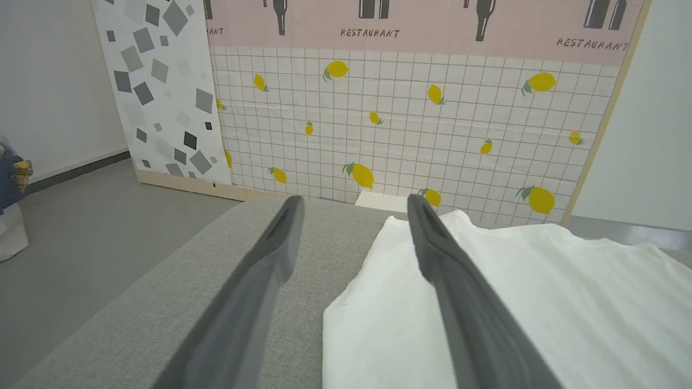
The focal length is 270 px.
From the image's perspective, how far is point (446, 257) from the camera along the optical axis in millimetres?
94

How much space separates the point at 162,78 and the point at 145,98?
14.8 cm

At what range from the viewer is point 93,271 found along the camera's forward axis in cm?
82.7

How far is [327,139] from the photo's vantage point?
3.168 feet

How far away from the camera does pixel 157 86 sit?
1.058m

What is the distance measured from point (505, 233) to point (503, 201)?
1.912ft

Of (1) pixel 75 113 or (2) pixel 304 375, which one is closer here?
(2) pixel 304 375

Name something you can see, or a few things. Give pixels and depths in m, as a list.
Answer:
- lemon-printed panel (411, 124): 0.869 m

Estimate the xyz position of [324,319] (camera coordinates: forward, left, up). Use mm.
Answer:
(253, 19, -130)

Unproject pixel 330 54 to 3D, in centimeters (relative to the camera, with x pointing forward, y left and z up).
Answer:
(84.4, 4.5, 41.3)

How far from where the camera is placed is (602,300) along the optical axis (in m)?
0.271

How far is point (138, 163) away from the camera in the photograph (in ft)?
4.225

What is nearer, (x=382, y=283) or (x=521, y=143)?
(x=382, y=283)

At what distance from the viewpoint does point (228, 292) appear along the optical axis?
7.1cm

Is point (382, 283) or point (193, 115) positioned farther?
point (193, 115)

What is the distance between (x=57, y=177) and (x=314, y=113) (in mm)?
1488

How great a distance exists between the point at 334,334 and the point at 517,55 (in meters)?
0.845

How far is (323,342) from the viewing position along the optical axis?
0.232 m
